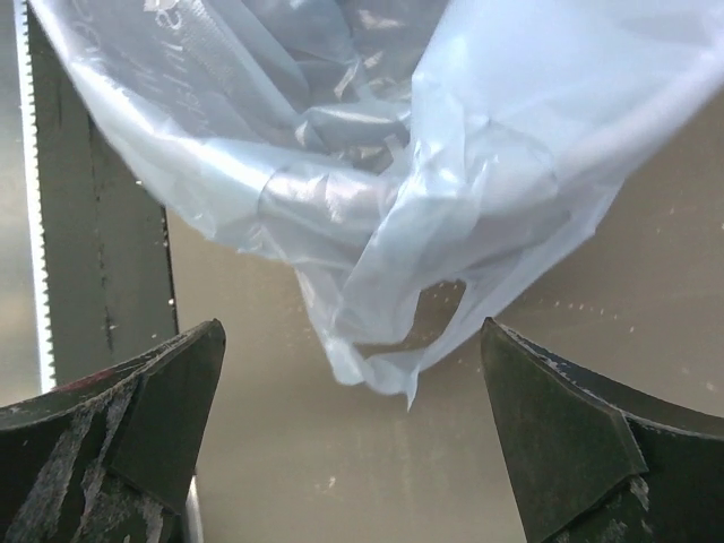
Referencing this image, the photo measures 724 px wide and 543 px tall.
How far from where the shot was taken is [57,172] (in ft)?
1.35

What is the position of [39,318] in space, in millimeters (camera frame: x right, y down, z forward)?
(-293, 39, 398)

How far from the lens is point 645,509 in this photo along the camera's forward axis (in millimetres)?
66

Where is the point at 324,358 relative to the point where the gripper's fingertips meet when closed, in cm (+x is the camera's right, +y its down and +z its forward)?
(-2.9, 5.1, 23.1)

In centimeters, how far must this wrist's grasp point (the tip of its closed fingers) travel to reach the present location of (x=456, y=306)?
24.3

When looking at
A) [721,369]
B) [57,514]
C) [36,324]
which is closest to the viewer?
[57,514]

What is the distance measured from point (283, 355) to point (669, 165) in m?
0.37

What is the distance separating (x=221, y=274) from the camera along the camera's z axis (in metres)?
0.40

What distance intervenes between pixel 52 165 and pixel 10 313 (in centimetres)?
14.3

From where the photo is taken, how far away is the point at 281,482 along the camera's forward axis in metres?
0.37

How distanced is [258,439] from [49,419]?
12.85 inches

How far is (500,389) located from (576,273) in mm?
284

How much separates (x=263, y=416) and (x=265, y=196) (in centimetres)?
29.7

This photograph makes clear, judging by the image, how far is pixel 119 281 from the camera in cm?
39.7

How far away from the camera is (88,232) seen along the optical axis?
1.325 ft

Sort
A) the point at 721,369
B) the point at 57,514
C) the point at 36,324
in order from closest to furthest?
the point at 57,514
the point at 721,369
the point at 36,324

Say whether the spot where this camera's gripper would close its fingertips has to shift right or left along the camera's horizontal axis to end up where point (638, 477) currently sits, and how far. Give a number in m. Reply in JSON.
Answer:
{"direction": "right", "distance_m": 0.046}

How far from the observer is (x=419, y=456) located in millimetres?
365

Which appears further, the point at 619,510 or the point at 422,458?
the point at 422,458

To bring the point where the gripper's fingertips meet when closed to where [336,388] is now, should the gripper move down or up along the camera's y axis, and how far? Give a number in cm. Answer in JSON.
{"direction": "down", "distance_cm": 7.6}

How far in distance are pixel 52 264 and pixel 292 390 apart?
0.25 meters

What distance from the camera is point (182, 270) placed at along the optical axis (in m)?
0.40

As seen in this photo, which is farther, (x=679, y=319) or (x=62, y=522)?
(x=679, y=319)

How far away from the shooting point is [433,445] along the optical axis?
14.37 inches

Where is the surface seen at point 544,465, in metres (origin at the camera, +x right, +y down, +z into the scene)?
(0.041, 0.043, 0.099)

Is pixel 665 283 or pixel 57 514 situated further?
pixel 665 283

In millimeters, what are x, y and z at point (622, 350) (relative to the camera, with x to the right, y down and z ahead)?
(216, 62, 363)
